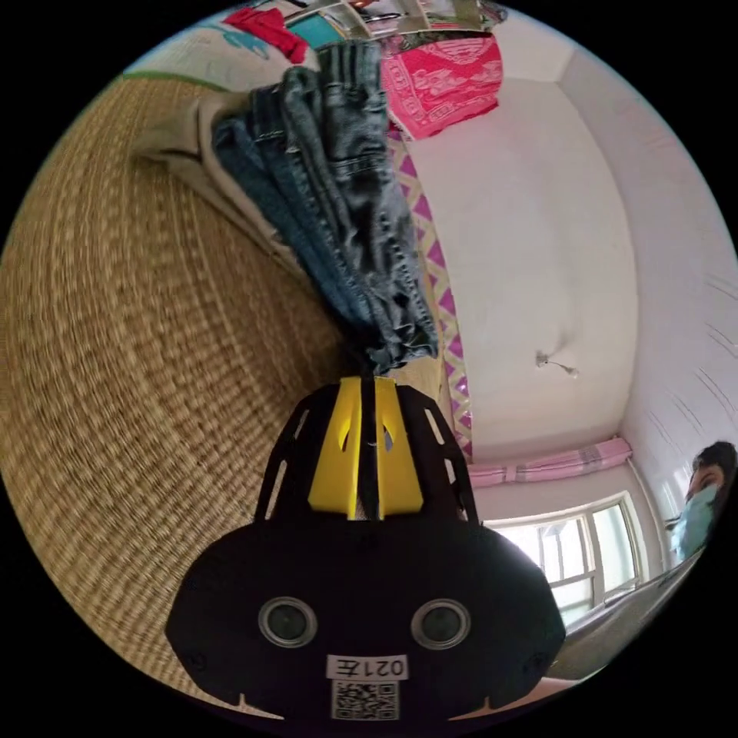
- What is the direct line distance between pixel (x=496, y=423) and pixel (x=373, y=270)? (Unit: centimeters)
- ~255.4 centimeters
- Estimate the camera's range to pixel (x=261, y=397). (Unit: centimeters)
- 16.2 centimeters, roughly.
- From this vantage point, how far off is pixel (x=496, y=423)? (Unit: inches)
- 87.2 inches from the camera.
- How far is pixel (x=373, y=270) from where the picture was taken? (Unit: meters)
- 0.217 meters from the camera.
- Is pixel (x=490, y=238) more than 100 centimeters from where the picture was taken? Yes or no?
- yes
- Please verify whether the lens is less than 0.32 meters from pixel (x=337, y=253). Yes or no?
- yes
